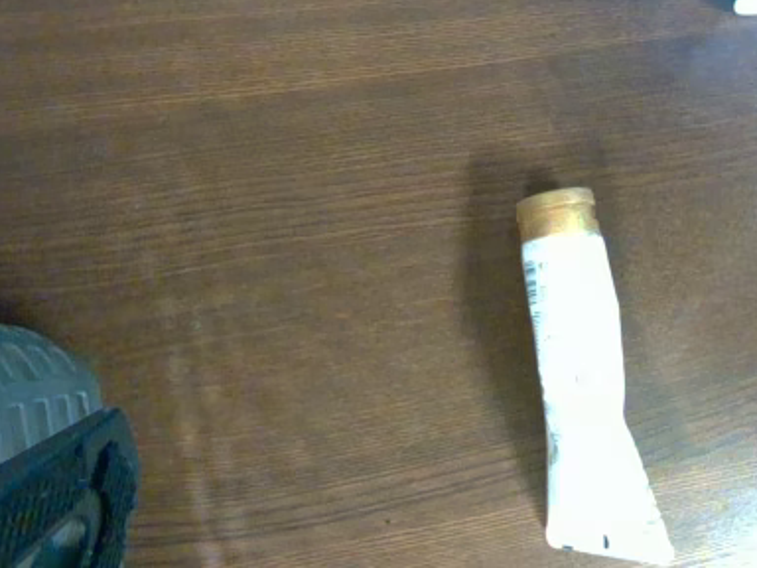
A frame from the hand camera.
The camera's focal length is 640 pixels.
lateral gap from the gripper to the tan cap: 6 centimetres to the right
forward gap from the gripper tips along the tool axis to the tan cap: 27 centimetres
